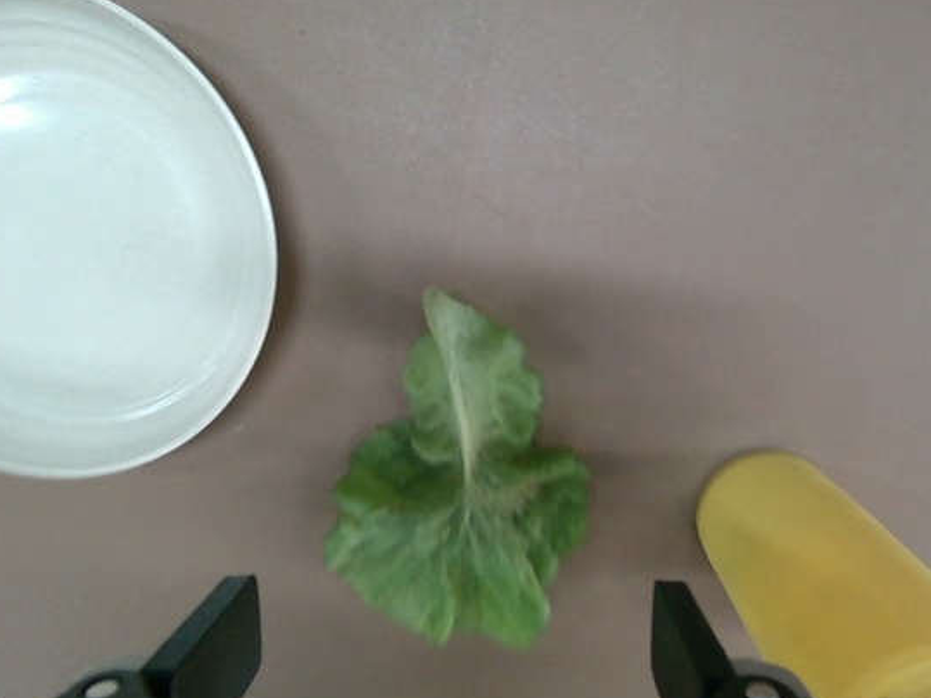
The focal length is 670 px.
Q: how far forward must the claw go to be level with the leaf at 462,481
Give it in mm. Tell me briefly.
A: The axial distance from the jaws to the leaf at 462,481 is 135 mm.
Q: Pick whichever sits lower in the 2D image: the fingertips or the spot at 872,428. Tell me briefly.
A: The fingertips are lower in the 2D image.
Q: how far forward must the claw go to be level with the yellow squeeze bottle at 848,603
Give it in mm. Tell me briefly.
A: The axial distance from the jaws to the yellow squeeze bottle at 848,603 is 38 mm.
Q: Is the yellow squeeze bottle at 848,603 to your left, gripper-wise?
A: no
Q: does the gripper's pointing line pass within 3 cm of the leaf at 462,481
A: yes
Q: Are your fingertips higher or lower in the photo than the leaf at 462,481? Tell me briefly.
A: In the photo, the fingertips appear lower than the leaf at 462,481.
